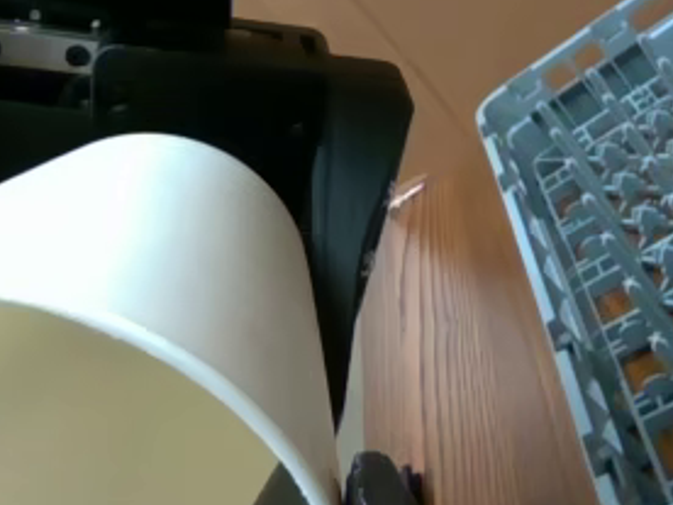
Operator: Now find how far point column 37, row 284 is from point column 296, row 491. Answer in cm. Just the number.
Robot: 3.2
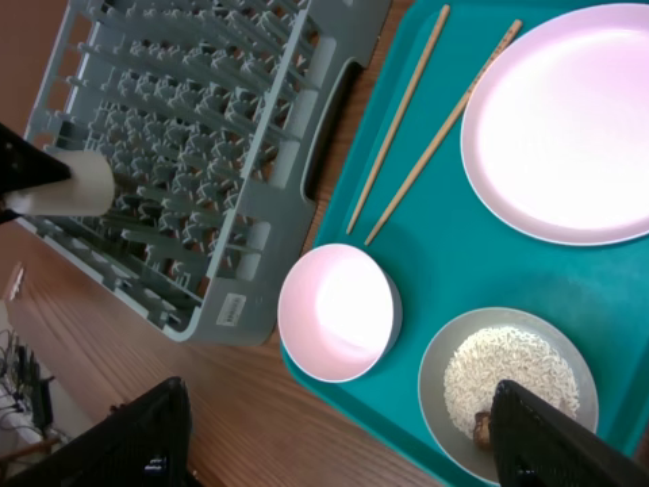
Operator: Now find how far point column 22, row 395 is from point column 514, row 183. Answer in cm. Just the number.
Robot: 234.9
